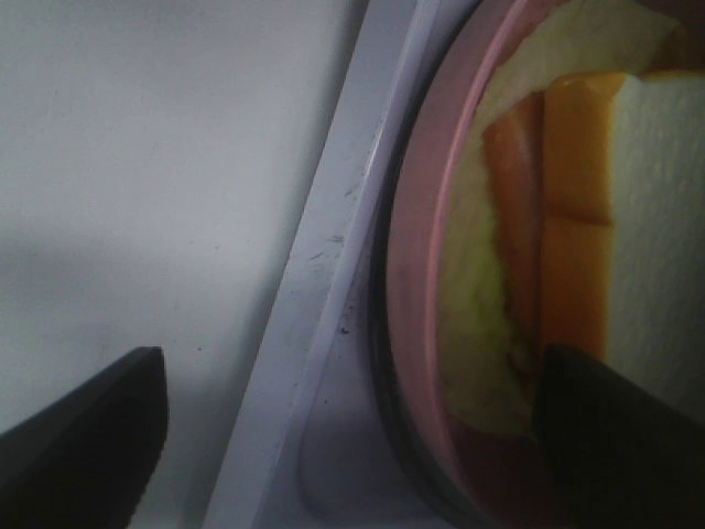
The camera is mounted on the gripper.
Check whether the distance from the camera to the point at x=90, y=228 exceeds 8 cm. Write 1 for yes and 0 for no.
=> 1
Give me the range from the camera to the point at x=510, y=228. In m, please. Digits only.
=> 0.180
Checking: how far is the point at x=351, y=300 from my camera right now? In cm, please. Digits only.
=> 17.8
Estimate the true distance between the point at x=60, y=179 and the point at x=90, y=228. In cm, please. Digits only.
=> 1.7
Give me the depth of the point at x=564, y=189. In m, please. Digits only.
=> 0.168
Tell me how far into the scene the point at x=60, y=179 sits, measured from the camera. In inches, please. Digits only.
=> 6.6
